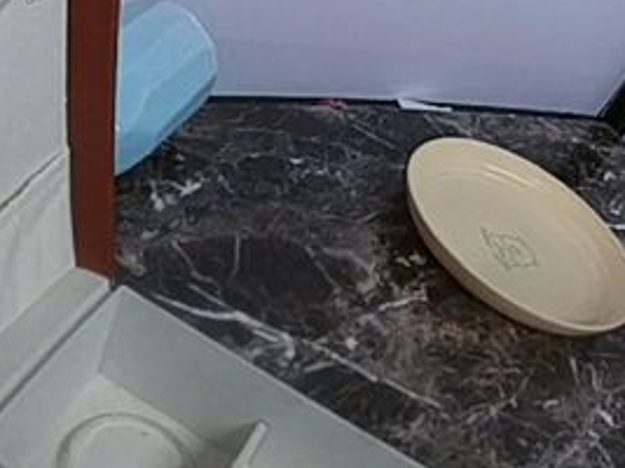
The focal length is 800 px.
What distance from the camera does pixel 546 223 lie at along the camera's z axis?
2.048 feet

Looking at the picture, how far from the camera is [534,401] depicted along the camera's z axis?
476 mm

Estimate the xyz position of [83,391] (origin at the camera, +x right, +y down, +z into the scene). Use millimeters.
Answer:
(-105, 68, 349)

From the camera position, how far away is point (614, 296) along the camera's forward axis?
572 millimetres

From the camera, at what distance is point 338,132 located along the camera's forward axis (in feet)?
2.026

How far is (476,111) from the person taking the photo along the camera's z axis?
79.3 cm

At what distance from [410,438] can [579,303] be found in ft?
0.715

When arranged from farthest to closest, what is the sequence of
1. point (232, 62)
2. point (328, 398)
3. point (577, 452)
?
point (232, 62)
point (577, 452)
point (328, 398)

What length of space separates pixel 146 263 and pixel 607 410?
1.016 feet

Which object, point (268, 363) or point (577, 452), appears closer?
point (268, 363)

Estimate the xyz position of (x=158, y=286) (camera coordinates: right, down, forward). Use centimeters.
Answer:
(-8.3, 2.7, 42.5)

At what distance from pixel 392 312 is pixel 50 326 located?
23.9 centimetres

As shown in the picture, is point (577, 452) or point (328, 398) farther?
point (577, 452)

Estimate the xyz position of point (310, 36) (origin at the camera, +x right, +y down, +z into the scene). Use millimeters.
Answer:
(-4, -157, 629)

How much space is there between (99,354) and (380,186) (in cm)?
28.7

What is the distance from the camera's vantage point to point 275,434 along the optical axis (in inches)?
13.21

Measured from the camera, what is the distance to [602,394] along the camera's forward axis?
20.02 inches

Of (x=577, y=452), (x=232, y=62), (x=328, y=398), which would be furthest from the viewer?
(x=232, y=62)

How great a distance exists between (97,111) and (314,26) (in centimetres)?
36.0

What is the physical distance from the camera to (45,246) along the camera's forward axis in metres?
0.305

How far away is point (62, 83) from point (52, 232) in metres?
0.060

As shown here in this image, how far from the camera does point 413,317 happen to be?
0.489 metres
